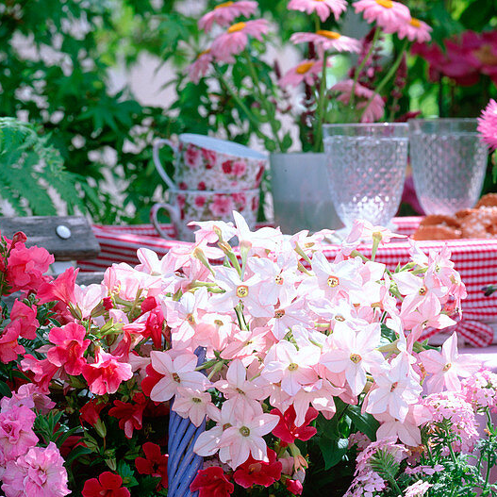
Is the pink flower basket arrangement or is the floral patterned mug at <210, 164> the farther one from the camera?
Answer: The floral patterned mug
How much length does the floral patterned mug at <210, 164> have?
Answer: 0.13 metres
How far back from the lens is the red and white checkered cloth?
Answer: 1.80 metres
